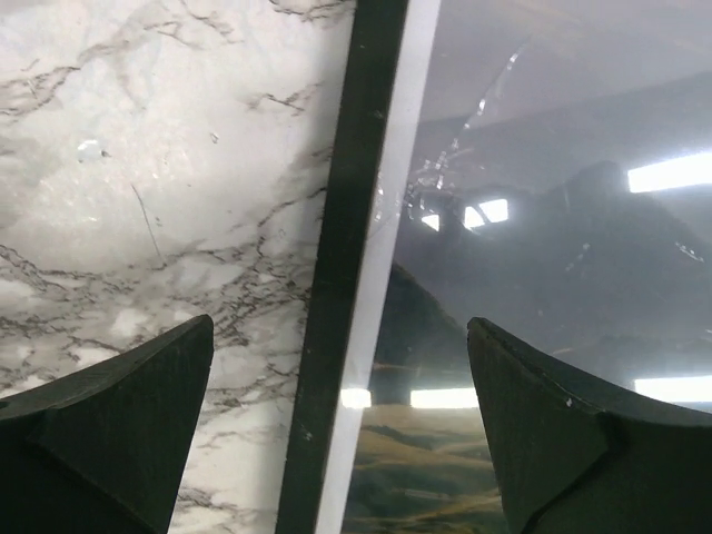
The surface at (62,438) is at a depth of 7.4 cm.
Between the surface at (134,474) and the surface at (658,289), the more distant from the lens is the surface at (658,289).
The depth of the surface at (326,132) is 19.8 cm.
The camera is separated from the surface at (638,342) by 23.6 cm.
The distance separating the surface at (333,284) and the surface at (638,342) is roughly 17.0 cm.
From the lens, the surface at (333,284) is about 21.2 cm away.
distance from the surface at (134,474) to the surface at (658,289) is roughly 25.3 cm
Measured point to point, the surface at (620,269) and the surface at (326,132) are 16.7 cm apart.
